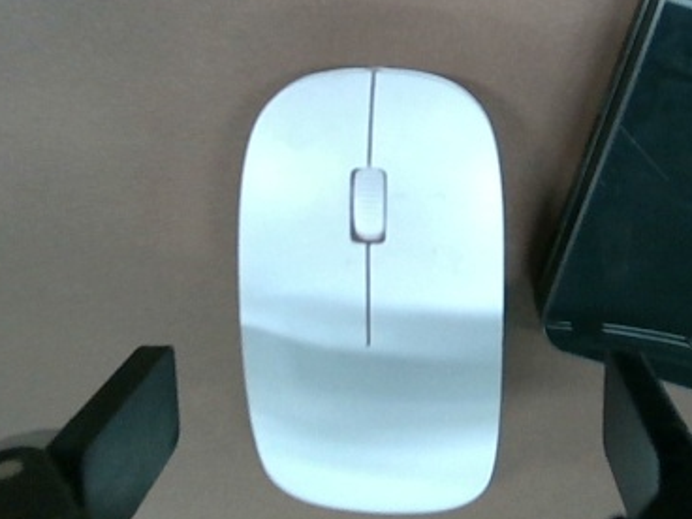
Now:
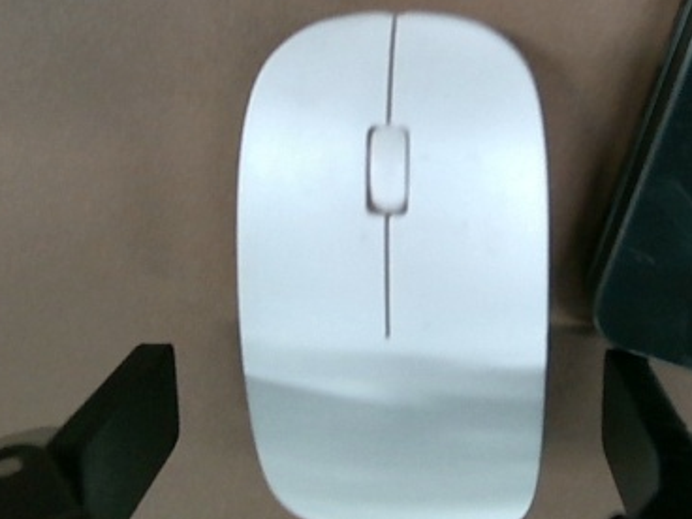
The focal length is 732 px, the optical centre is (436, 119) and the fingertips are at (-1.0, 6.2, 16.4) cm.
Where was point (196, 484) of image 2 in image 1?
[196, 467]
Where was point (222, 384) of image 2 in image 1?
[222, 383]
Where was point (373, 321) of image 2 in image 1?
[356, 331]
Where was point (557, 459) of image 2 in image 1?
[511, 439]
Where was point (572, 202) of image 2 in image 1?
[525, 223]
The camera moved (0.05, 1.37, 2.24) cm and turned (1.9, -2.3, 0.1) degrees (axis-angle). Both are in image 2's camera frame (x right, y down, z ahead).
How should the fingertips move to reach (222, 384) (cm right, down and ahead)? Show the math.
In image 1: (222, 383)
Lens distortion: small
Corrected for the turn = (222, 383) rotated by (-1.9, 2.3, -0.1) degrees = (252, 408)
Shift in x = 252 - 222 = 30 px
Pixels from centre = 252 - 436 = -184 px
Depth = (focal length * move right - pixels from centre * move ahead) / shift = (732 * 0.05 - (-184) * 2.24) / 30 = (36.6 - (-412.16)) / 30 = 448.76 / 30 = 15.0 cm
Right of the camera = (x - centre x) * depth / focal length = (222 - 436) * 15.0 / 732 = -4.4 cm
Down from the camera = (y - centre y) * depth / focal length = (384 - 119) * 15.0 / 732 = 5.4 cm
Offset = (right, down, depth) - fingertips = (-4.4, 5.4, 15.0) - (-1.0, 6.2, 16.4) = (-3.4, -0.8, -1.4) cm
Would closing now pinch that exact spot? maybe
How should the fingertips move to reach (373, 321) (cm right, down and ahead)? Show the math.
In image 1: (356, 331)
Lens distortion: small
Corrected for the turn = (356, 331) rotated by (-1.9, 2.3, -0.1) degrees = (385, 357)
Shift in y = 357 - 321 = 36 px
Pixels from centre = 357 - 119 = 238 px
Depth = (focal length * move down - pixels from centre * move ahead) / shift = (732 * 1.37 - 238 * 2.24) / 36 = (1002.84 - 533.12) / 36 = 469.72 / 36 = 13.0 cm
Right of the camera = (x - centre x) * depth / focal length = (373 - 436) * 13.0 / 732 = -1.1 cm
Down from the camera = (y - centre y) * depth / focal length = (321 - 119) * 13.0 / 732 = 3.6 cm
Offset = (right, down, depth) - fingertips = (-1.1, 3.6, 13.0) - (-1.0, 6.2, 16.4) = (-0.1, -2.6, -3.4) cm
Would closing now pinch that exact spot? no
